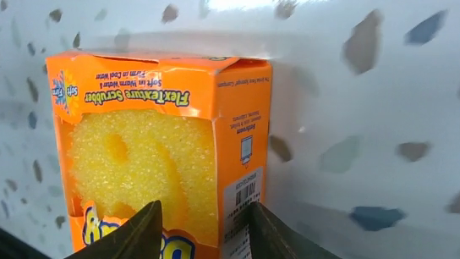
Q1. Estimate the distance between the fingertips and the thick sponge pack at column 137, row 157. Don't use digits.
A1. four centimetres

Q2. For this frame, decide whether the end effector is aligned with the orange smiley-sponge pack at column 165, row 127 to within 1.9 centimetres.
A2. nope

